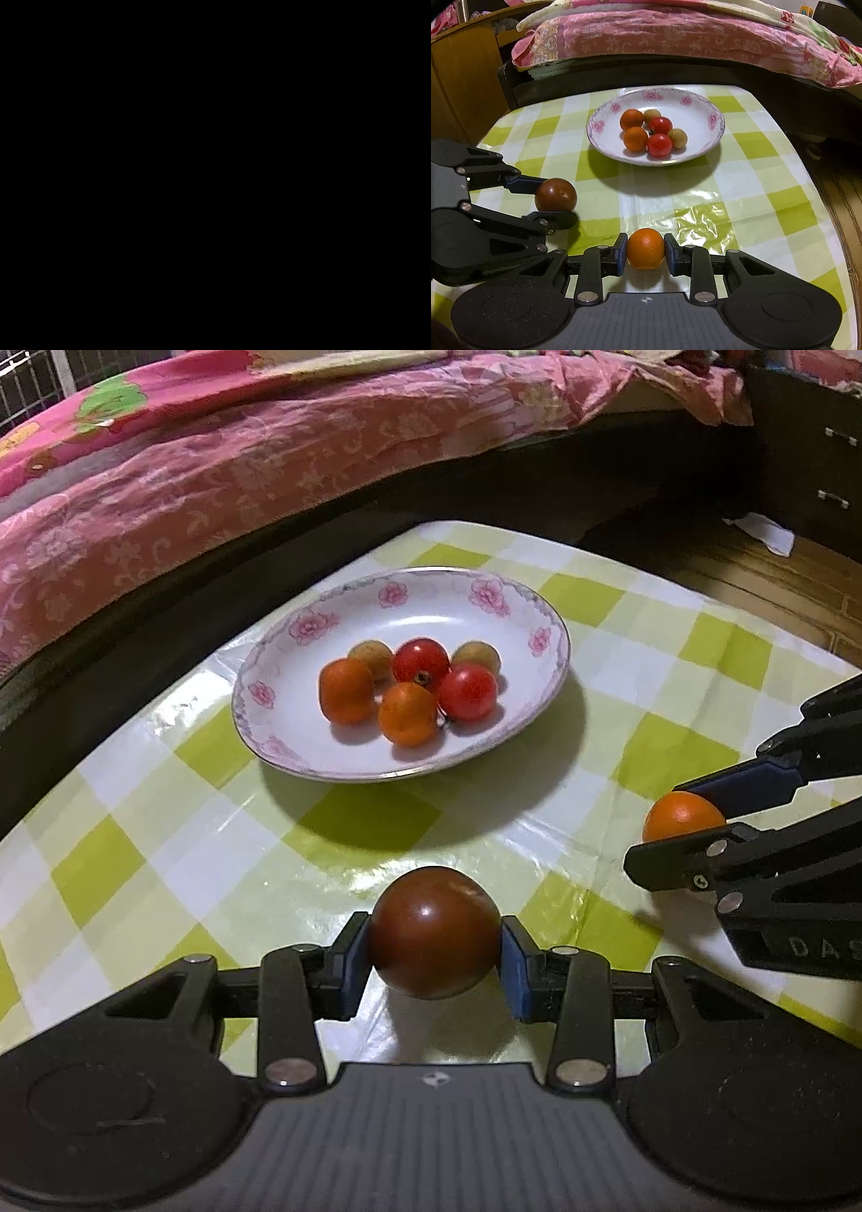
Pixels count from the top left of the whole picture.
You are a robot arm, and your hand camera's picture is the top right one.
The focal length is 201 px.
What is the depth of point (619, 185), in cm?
22.8
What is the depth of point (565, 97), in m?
0.36
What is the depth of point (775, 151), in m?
0.24
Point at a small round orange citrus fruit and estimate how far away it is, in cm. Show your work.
Location: (645, 248)
Endpoints: (644, 228), (647, 270)
Span in the image = √((647 - 644)² + (270 - 228)²) = 42 px
True span ≈ 2.9 cm
Distance from the camera = focal length · true span / span in the image = 201 · 2.9 / 42 = 13.9 cm
